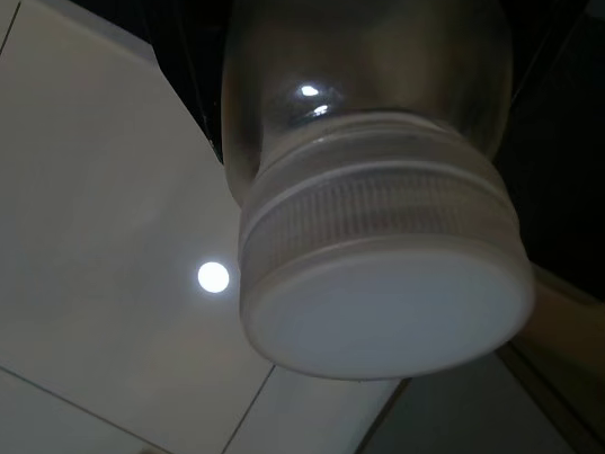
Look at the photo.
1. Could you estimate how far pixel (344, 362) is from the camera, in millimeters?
75 millimeters.
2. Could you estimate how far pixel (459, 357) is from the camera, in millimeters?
77 millimeters.
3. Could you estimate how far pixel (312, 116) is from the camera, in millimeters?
68 millimeters.
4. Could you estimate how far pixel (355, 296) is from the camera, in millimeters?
64 millimeters.
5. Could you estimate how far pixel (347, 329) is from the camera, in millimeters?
69 millimeters.
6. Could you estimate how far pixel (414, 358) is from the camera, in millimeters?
76 millimeters.
